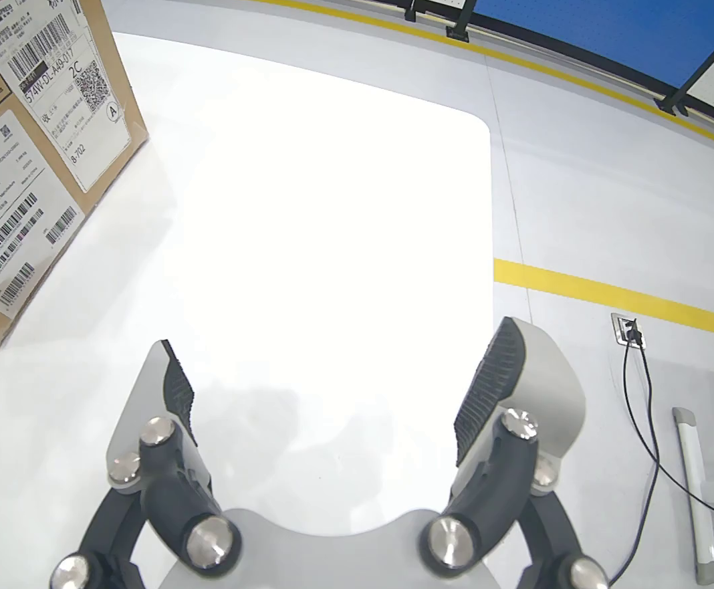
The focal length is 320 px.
### Could you estimate how far the spot at pixel (x=640, y=78) is from the camera in cm?
191.3

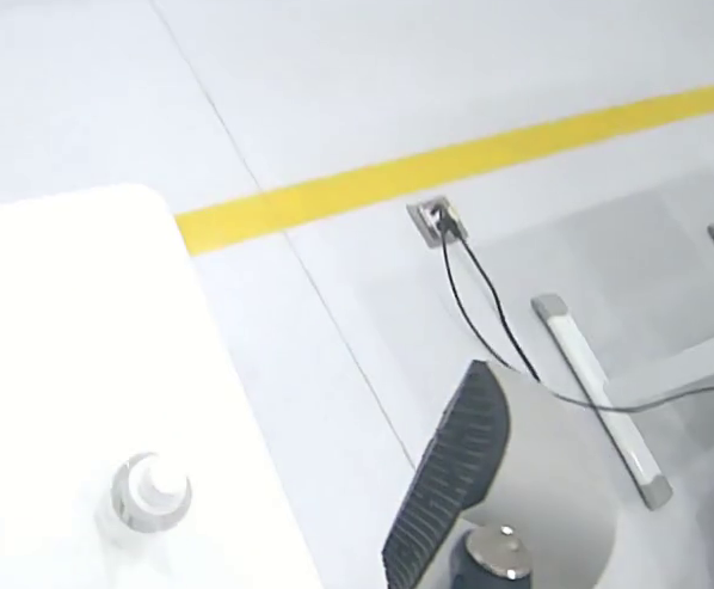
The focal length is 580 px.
### Could you estimate how far the small bottle at (x=153, y=491) is from the camera in cm?
31.0

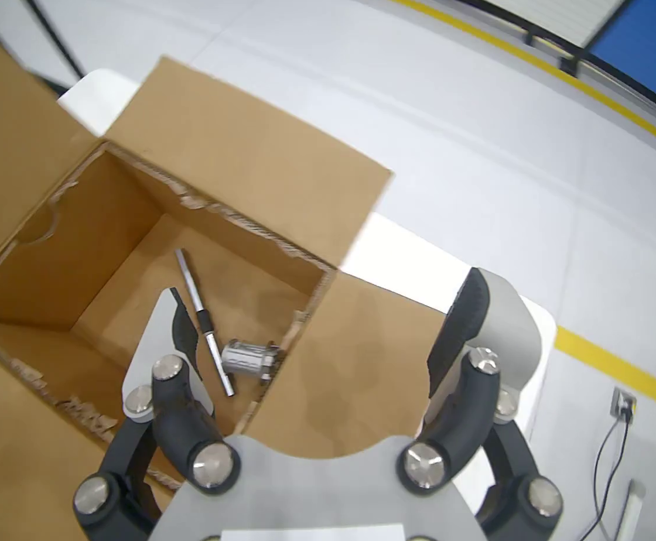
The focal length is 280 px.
### Could you estimate how far the cylinder at (x=249, y=356) is from the camera in cm?
34.9

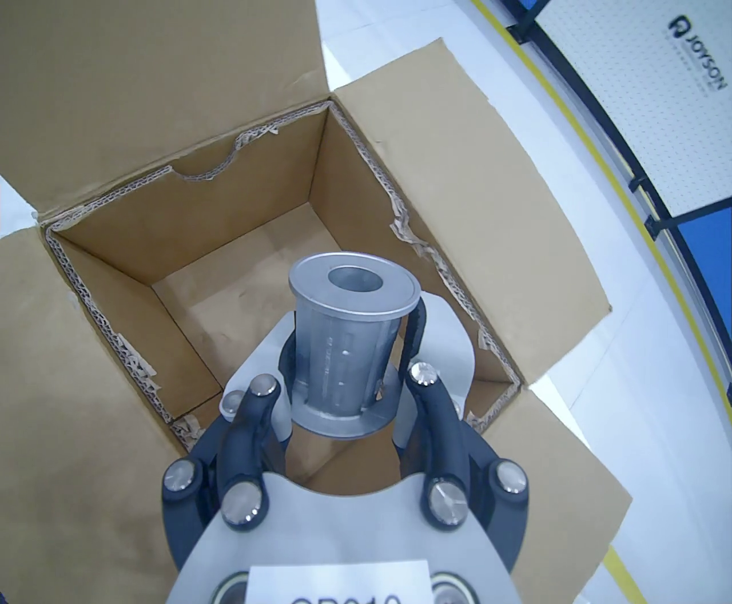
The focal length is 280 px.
### Could you estimate how far the spot at pixel (x=119, y=366) is from the camera in cm?
17.0

